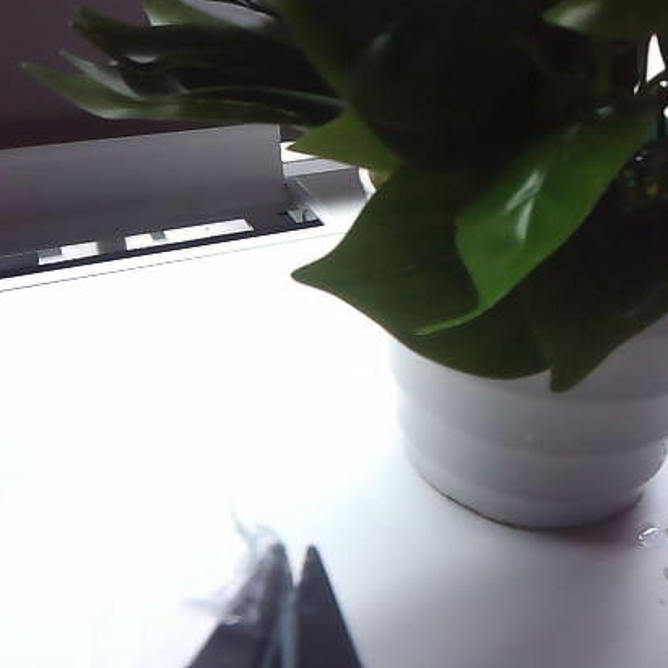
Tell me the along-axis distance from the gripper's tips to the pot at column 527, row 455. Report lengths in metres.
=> About 0.146 metres.
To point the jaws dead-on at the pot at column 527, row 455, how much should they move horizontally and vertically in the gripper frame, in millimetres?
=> Right: 70 millimetres, then down: 112 millimetres.
